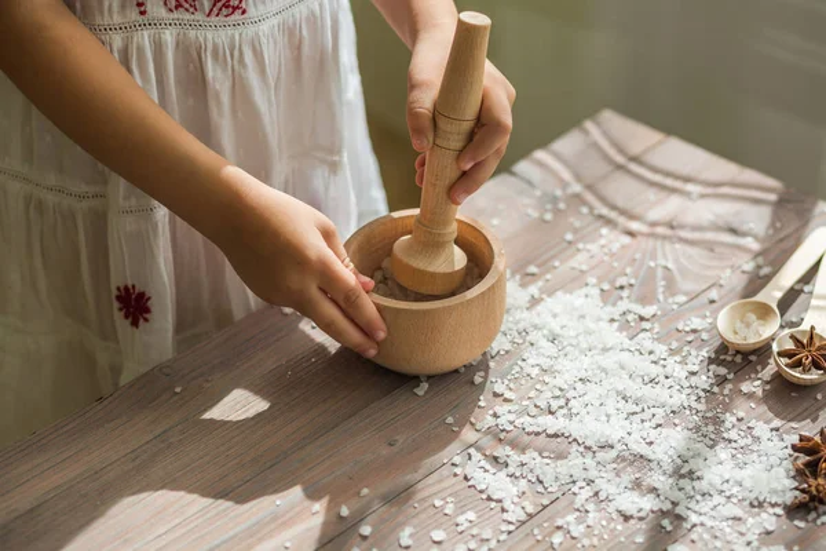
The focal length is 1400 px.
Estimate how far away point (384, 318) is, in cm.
89.8
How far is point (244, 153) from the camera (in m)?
1.025
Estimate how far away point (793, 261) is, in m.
1.018
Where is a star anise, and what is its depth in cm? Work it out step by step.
Location: (811, 486)
Endpoints: (808, 504), (821, 462)
Size in the image = √((821 - 808)² + (504 - 462)²) = 44 px
True size ≈ 2.7 cm
Depth = focal length · true size / size in the image = 1400 · 2.7 / 44 = 85.9 cm
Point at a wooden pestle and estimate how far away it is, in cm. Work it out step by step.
Location: (441, 168)
Endpoints: (421, 292), (474, 14)
Size in the image = √((474 - 421)² + (292 - 14)²) = 283 px
True size ≈ 18.4 cm
Depth = focal length · true size / size in the image = 1400 · 18.4 / 283 = 91.0 cm
